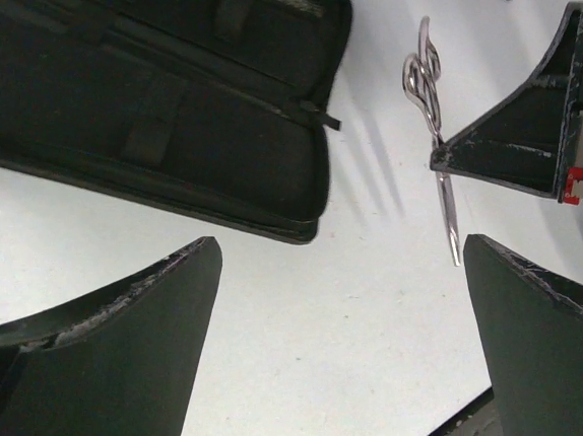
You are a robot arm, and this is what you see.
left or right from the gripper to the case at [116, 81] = left
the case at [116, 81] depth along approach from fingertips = 13 centimeters
